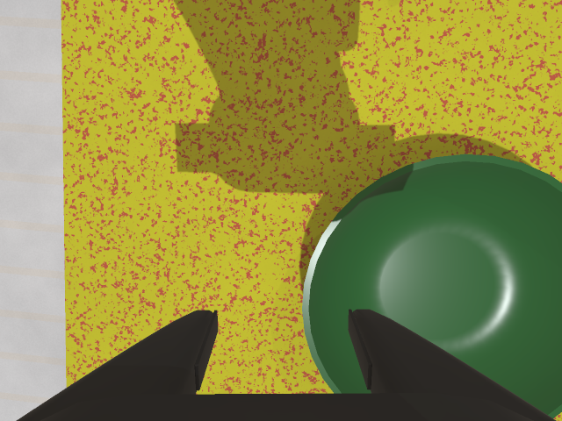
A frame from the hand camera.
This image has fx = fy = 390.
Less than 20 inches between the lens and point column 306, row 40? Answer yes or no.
Yes.

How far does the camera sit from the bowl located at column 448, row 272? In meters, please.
Approx. 0.202 meters.

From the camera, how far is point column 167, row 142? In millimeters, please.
Approx. 206 millimeters.

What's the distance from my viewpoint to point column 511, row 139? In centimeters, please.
Approx. 19.3 centimeters.

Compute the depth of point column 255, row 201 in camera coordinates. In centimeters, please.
Approx. 20.7 centimeters.

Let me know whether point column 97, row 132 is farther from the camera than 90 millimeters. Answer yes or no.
Yes.

